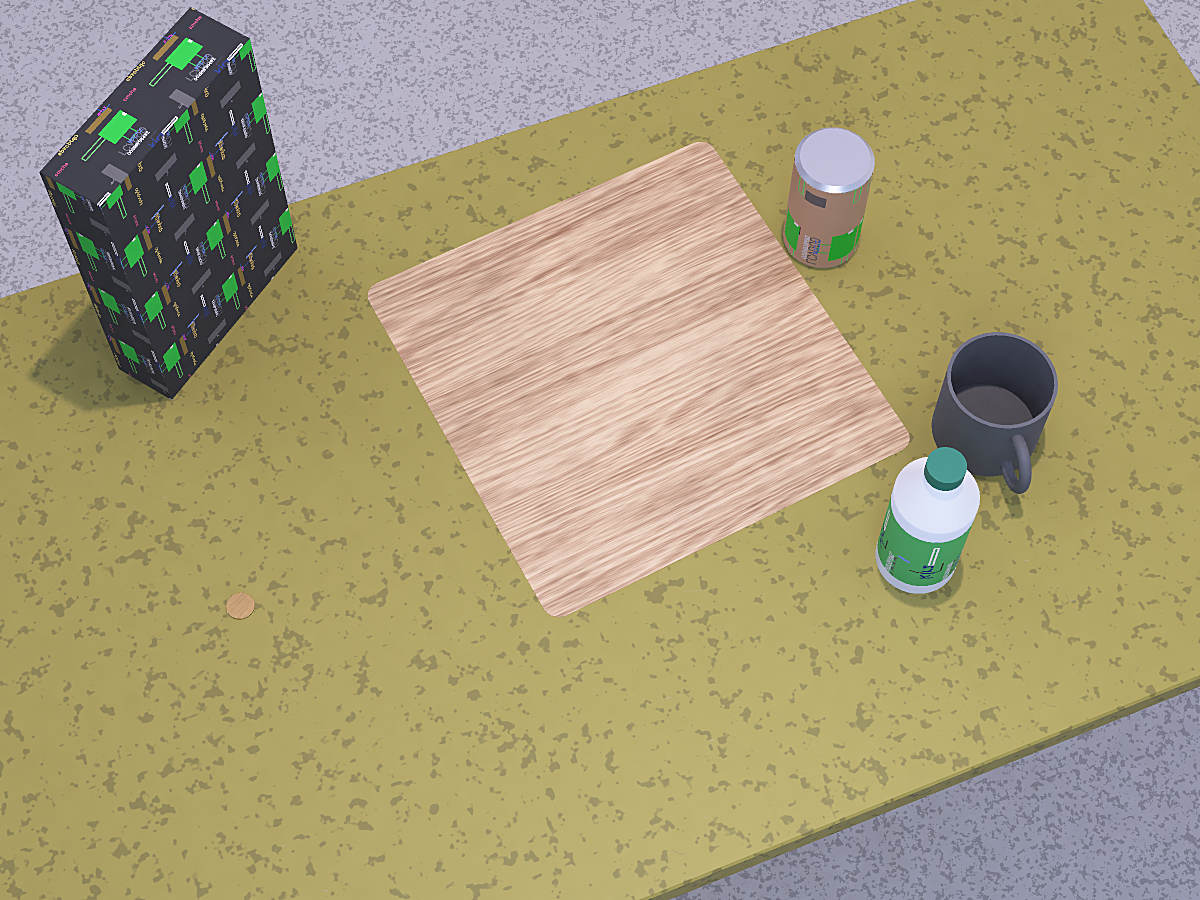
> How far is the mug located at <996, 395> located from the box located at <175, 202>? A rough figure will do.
Close to 0.7 m.
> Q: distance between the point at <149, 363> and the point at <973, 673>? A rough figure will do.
Straight line: 0.7 m.
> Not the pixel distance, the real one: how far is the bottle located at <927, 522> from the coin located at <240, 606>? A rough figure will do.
Roughly 0.5 m.
